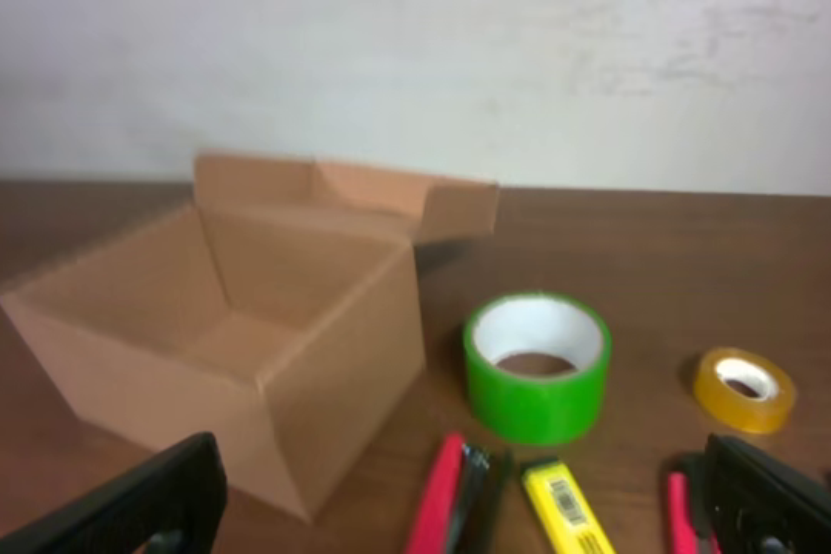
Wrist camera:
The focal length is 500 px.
Question: To move the red pen near (434,500) onto the spot of the yellow tape roll near (742,387) by the shortest path, which way does it go in the image, left or right?
Answer: Right.

Question: During a left-to-right gripper sweep in the camera's view, is the green-edged tape roll near (540,410) reached before or after the gripper's present spot?
Answer: After.

Question: With pixel x growing to the right, is the x of the yellow tape roll near (742,387) minus the x of the green-edged tape roll near (540,410) positive or negative?
Answer: Positive.

Question: Suppose a coordinate system puts the red pen near (434,500) at a higher x than the yellow pen near (571,525). Toward which image side, right or left, does x increase?
Answer: Left.

